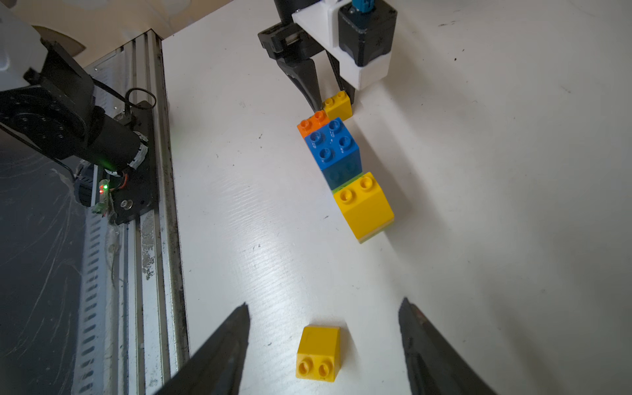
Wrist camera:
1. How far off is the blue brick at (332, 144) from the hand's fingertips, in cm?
about 11.5 centimeters
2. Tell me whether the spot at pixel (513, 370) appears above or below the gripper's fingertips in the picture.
below
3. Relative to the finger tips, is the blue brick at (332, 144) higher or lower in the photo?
higher
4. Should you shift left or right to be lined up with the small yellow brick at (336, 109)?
right
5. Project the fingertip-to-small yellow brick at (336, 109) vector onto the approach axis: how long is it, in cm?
about 22.1 centimeters
